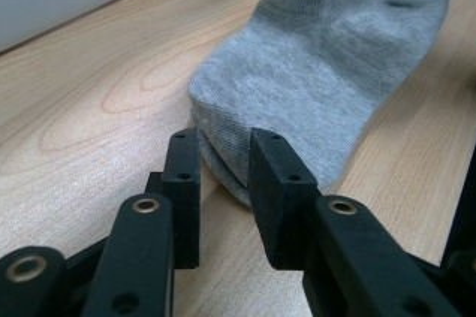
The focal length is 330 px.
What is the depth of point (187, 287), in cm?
10.1
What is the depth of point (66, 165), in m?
0.12
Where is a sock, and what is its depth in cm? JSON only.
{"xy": [325, 54], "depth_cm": 15.5}
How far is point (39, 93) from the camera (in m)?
0.13
